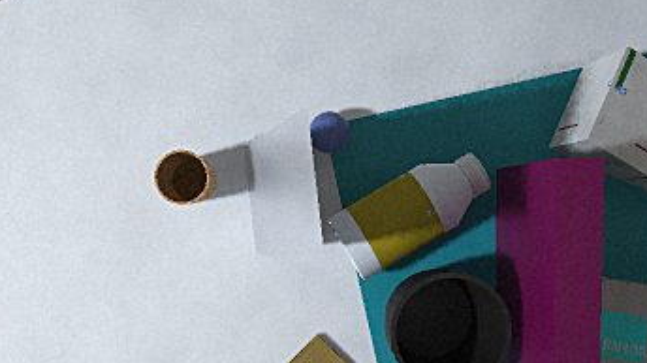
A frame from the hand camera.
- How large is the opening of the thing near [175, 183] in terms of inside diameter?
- 1.3 in
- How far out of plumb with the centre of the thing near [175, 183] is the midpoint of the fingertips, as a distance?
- 3.8 in
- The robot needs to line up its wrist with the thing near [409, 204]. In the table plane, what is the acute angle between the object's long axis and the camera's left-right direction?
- 31 degrees
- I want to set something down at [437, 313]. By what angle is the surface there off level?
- 0 degrees
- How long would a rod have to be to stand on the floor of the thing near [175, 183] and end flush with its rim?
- 2.1 in
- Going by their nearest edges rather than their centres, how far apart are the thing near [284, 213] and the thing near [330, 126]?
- 0.2 in
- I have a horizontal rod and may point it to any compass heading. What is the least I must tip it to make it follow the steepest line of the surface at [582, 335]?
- 0 degrees
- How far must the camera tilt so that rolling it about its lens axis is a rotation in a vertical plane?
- 87 degrees
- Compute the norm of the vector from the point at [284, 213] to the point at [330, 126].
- 4.1 in
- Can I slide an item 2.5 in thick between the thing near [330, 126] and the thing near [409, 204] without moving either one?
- no
